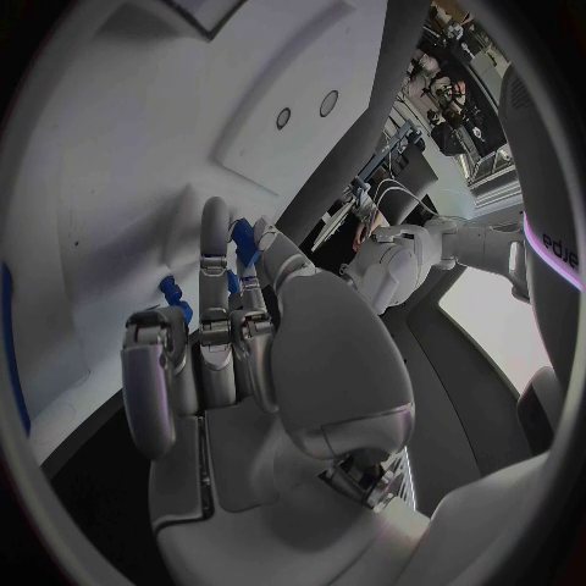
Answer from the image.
### Tell me how far into the scene pixel <278, 171> sits, measured from the camera. Report lengths in mm.
126

### How far away from the viewer does pixel <418, 318> sit (mm)?
2068

### Camera-to-pixel <402, 156> range (mm)?
937

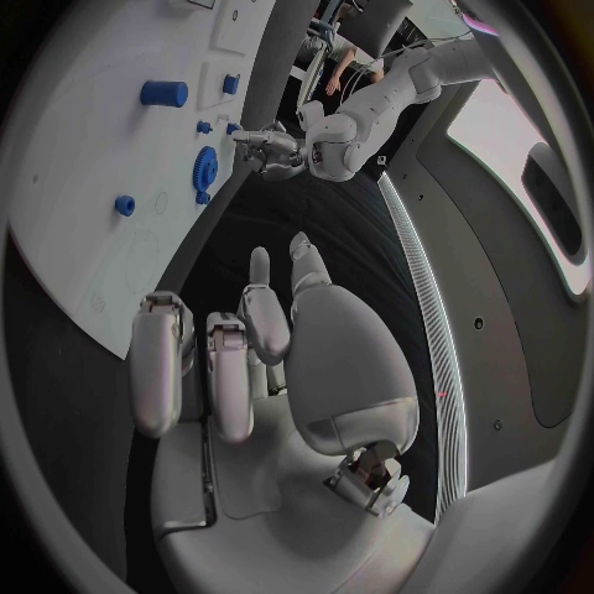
### Tell me how far into the scene pixel <215, 173> sits, measured from the camera. Report lengths in mm.
237

### How far away from the viewer does pixel <386, 177> sit (mm)?
2442

### Camera-to-pixel <181, 258> range (mm)?
271

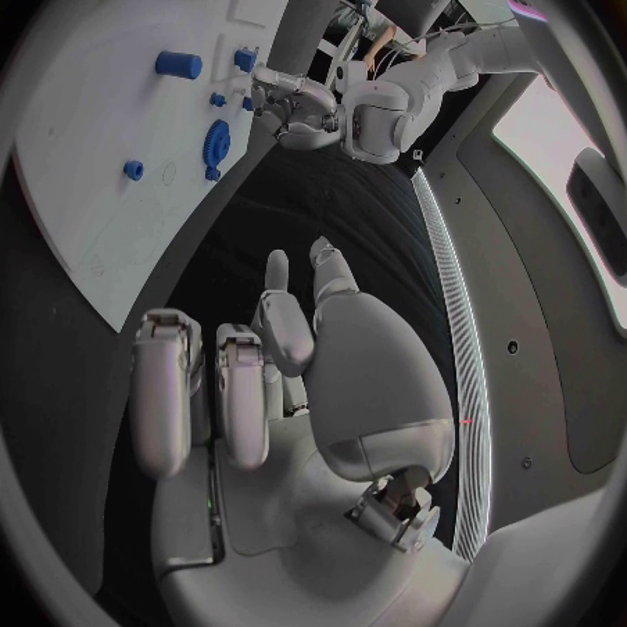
### Tell me how far into the scene pixel <451, 348> sits, measured from the camera. Report lengths in mm.
1219

### How far away from the viewer does pixel <169, 181> sit (mm)?
165

### Camera-to-pixel <426, 262> range (mm)?
1502

